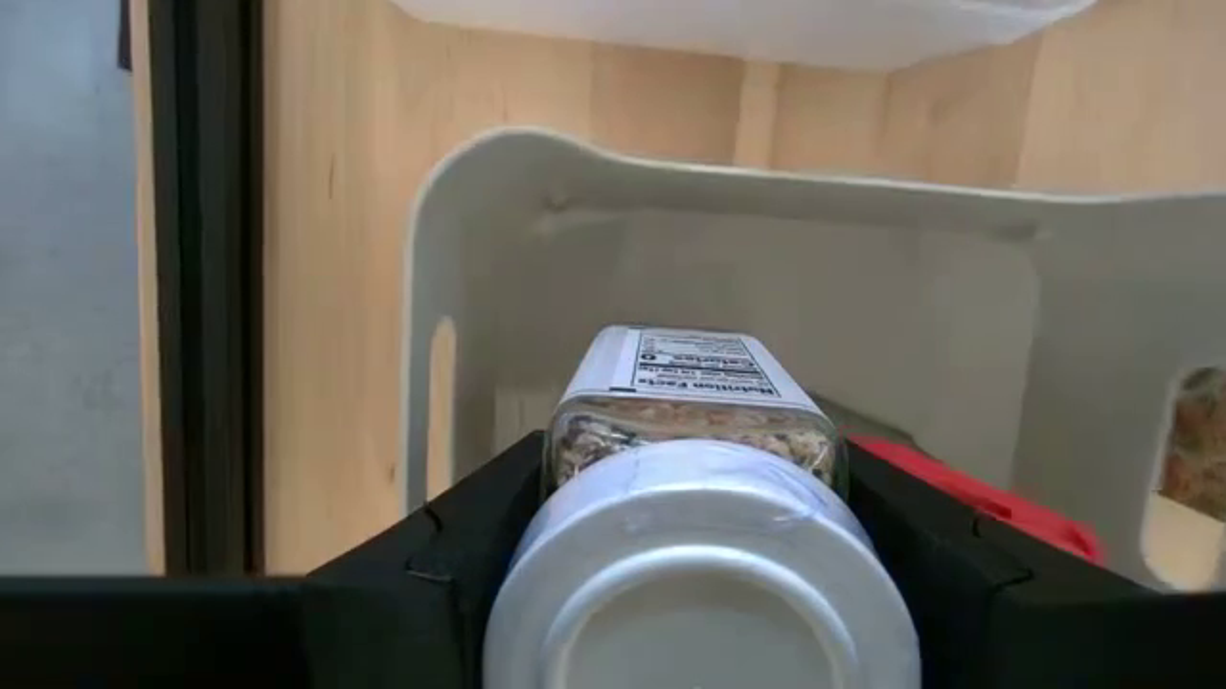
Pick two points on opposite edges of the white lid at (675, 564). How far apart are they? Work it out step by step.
True size ≈ 3.7 cm
Edges: (514, 564), (878, 564)
Size in the image = 878 - 514 = 364 px
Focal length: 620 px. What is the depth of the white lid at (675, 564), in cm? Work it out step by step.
Distance = focal length × true size / size in the image = 620 × 3.7 / 364 = 6.3 cm
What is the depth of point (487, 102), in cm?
18.9
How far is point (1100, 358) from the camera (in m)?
0.182
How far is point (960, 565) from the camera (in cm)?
6.2
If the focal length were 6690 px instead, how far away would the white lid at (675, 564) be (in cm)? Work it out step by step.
Distance = focal length × true size / size in the image = 6690 × 3.7 / 364 = 68.0 cm
